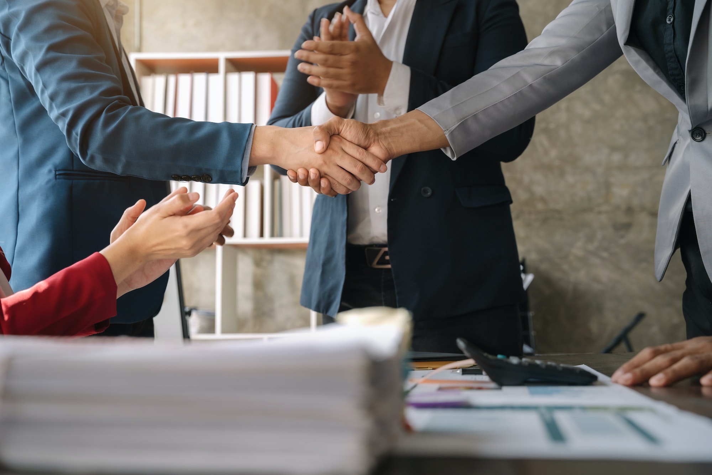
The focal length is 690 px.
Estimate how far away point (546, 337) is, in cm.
306.7
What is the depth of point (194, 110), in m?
2.80
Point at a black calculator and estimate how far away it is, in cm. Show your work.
Position in the image: (525, 369)
Opposite edges: (457, 345), (595, 381)
Size in pixels = √((595 - 457)² + (381 - 345)²) = 143 px
Actual size ≈ 18.2 cm
Depth = focal length · actual size / size in pixels = 690 · 18.2 / 143 = 87.8 cm
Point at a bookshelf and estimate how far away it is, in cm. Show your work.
Position in the image: (262, 176)
Opposite edges: (209, 54), (258, 336)
Size in pixels = √((258 - 209)² + (336 - 54)²) = 286 px
Actual size ≈ 116.9 cm
Depth = focal length · actual size / size in pixels = 690 · 116.9 / 286 = 282.0 cm
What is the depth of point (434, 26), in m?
1.52
